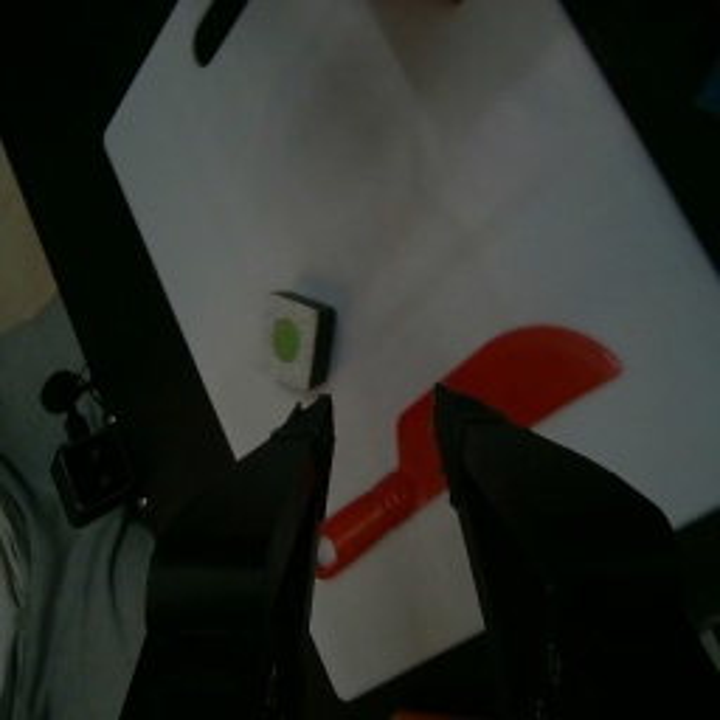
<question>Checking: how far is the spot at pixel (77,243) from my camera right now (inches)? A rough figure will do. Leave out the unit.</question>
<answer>13</answer>
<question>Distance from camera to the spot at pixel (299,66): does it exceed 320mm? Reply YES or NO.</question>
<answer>NO</answer>
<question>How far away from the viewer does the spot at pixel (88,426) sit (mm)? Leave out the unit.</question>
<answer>326</answer>
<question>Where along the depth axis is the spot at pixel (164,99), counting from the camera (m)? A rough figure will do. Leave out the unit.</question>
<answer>0.29</answer>
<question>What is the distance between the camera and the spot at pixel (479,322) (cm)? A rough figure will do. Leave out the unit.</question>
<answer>21</answer>
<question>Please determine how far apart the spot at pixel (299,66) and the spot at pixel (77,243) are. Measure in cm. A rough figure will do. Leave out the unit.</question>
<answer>21</answer>
